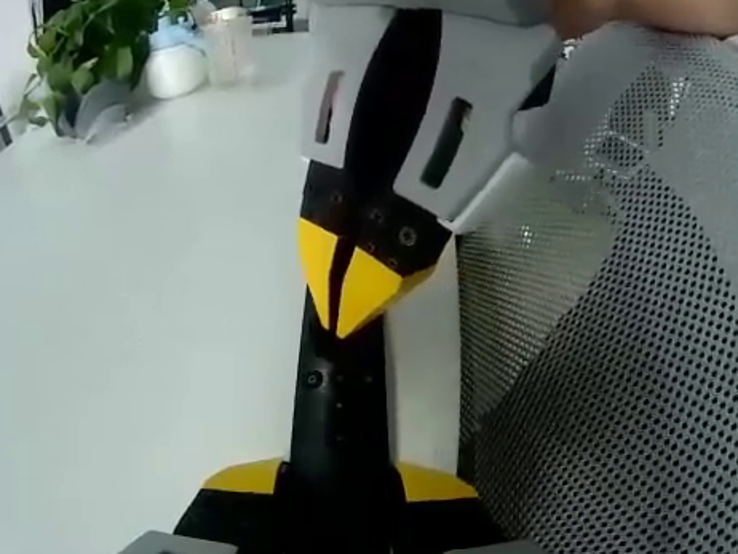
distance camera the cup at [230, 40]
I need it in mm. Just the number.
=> 400
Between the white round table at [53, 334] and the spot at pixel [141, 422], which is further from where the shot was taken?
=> white round table at [53, 334]
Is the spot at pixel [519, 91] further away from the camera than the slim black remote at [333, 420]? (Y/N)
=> N.
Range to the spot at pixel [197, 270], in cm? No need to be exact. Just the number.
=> 19
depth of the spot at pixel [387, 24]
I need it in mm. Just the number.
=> 86
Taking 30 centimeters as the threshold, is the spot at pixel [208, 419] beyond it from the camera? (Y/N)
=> N.
